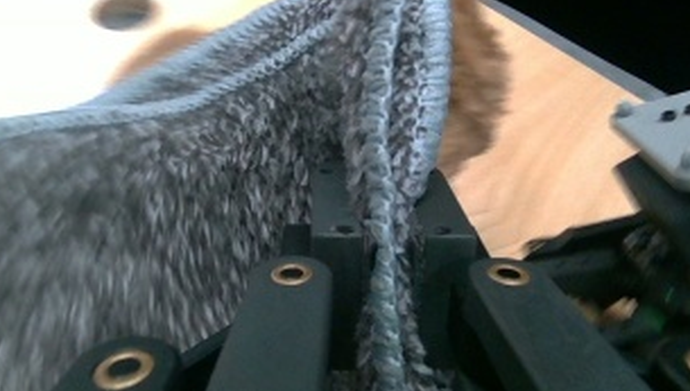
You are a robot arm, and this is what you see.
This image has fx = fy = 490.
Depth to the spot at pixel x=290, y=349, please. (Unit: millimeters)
61 millimeters
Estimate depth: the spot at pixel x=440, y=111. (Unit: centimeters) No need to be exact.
10 centimeters
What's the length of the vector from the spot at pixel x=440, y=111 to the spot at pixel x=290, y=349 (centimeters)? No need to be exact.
6 centimeters
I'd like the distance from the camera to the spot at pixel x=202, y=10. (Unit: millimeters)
383 millimeters
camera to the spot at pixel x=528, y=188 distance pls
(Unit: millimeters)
316 millimeters
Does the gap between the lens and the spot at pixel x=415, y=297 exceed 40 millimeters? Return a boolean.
True
